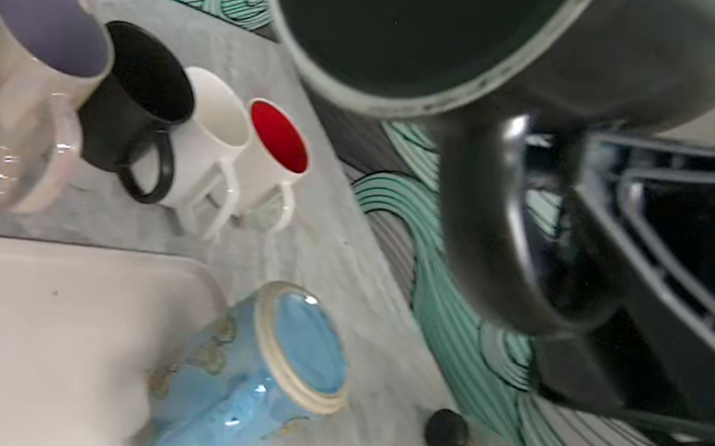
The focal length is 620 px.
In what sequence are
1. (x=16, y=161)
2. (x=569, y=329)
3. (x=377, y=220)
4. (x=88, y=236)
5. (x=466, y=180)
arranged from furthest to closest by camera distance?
(x=377, y=220)
(x=88, y=236)
(x=16, y=161)
(x=569, y=329)
(x=466, y=180)

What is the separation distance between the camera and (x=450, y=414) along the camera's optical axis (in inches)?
26.73

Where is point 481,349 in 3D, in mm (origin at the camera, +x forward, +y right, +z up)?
(827, 138, -143)

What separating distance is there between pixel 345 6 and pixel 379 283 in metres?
0.65

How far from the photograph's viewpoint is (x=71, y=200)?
44.2cm

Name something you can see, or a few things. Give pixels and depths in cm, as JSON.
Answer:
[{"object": "small bottle", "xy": [448, 434], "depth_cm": 66.8}, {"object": "blue mug", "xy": [246, 383], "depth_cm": 36.4}]

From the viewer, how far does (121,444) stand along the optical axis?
378mm

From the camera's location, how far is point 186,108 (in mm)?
459

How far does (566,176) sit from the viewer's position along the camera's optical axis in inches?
6.07

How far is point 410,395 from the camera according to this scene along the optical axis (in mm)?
700

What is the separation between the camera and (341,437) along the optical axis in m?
0.57

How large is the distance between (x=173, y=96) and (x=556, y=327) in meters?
0.38

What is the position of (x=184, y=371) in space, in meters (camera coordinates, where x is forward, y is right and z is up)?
(0.399, -0.115, -0.092)

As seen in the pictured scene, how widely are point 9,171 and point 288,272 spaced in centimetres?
31.9

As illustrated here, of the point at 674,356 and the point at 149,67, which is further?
the point at 149,67

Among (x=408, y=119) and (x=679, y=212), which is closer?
(x=408, y=119)

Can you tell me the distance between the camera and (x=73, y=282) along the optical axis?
40.3 centimetres

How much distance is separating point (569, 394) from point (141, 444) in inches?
11.34
